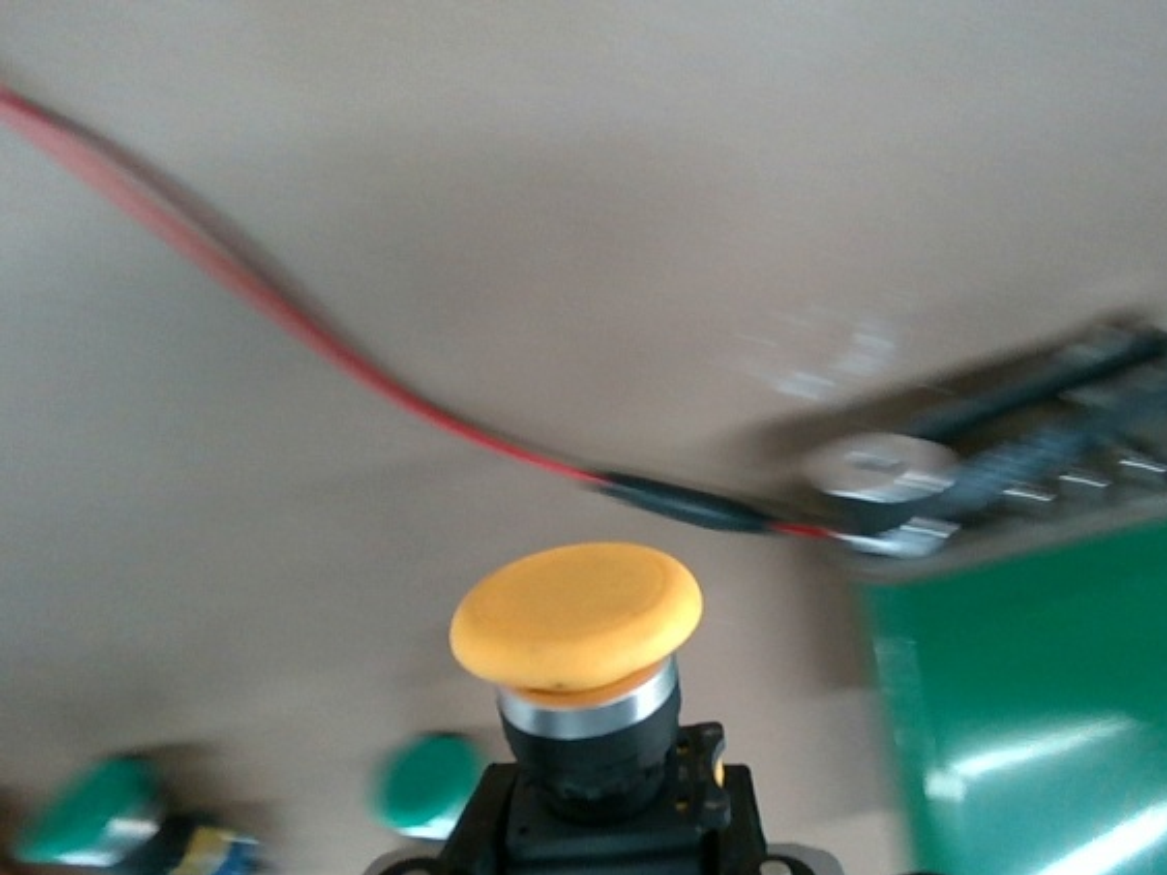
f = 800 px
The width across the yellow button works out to 1.5 inches.
